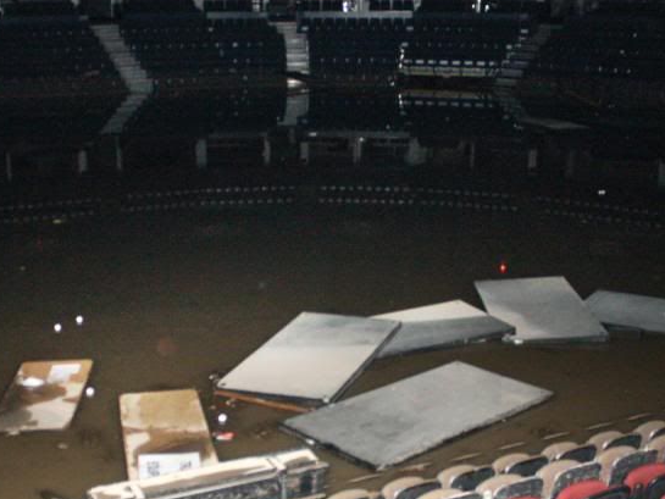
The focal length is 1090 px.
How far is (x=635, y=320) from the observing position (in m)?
11.5

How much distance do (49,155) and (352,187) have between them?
629cm

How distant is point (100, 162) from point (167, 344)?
9996mm

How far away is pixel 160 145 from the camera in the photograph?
21733 mm

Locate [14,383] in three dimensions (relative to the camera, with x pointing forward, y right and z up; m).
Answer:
(9.63, -2.85, -1.20)

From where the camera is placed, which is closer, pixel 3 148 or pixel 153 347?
pixel 153 347

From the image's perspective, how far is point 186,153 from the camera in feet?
69.0

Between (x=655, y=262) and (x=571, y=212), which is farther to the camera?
(x=571, y=212)

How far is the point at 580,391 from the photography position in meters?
9.86

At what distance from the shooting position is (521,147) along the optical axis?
21.9m

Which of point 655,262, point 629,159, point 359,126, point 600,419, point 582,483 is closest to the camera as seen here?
point 582,483

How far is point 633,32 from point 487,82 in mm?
4220

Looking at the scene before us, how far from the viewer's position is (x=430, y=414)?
365 inches

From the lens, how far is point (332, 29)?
3402 centimetres

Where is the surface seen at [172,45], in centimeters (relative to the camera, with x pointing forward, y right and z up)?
(3220, -470, 598)

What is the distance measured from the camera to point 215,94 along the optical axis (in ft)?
99.0

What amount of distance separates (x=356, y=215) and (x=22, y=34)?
709 inches

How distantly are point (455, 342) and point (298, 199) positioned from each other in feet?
22.2

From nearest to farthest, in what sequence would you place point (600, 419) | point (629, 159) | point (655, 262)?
point (600, 419), point (655, 262), point (629, 159)

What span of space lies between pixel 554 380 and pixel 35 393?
15.4 feet

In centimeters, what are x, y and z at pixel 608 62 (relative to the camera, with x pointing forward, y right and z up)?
(3015, 748, 506)

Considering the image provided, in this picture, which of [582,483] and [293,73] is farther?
[293,73]

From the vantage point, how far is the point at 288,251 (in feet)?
46.9
